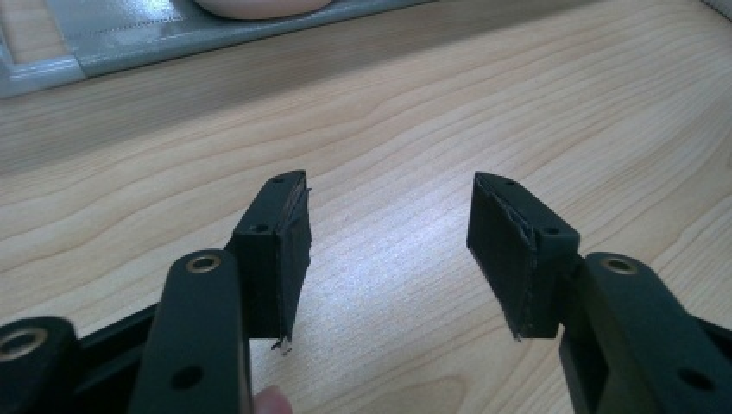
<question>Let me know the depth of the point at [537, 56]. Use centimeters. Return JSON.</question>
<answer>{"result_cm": 25.0}</answer>
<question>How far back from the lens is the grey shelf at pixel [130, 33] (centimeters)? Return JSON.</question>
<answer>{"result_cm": 19.1}</answer>
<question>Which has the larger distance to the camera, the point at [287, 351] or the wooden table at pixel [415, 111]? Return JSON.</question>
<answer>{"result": "wooden table at pixel [415, 111]"}</answer>
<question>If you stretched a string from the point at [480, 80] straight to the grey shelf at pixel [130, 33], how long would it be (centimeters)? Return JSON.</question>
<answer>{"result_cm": 19.5}</answer>
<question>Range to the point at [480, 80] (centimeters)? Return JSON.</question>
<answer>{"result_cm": 22.5}</answer>
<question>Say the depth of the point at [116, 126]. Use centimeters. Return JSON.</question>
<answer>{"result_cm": 16.3}</answer>
